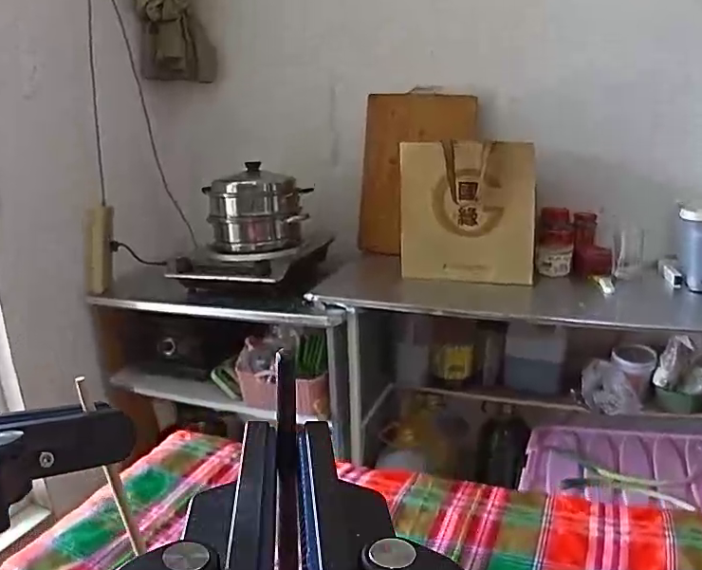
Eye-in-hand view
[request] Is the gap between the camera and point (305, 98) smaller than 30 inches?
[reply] nope
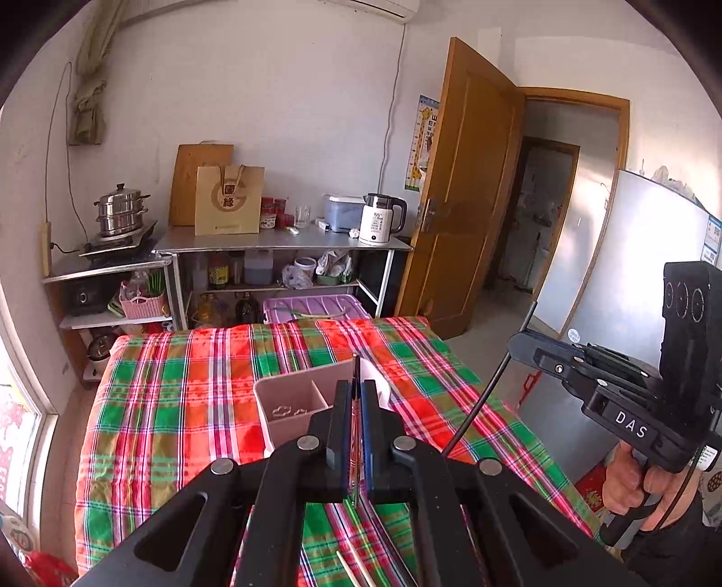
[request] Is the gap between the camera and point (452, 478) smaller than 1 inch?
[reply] nope
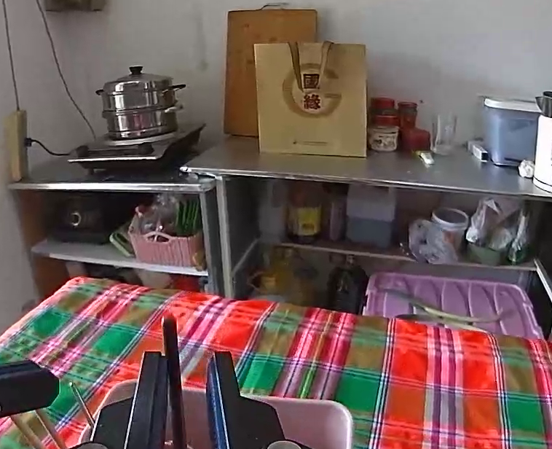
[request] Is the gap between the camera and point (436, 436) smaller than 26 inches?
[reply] yep
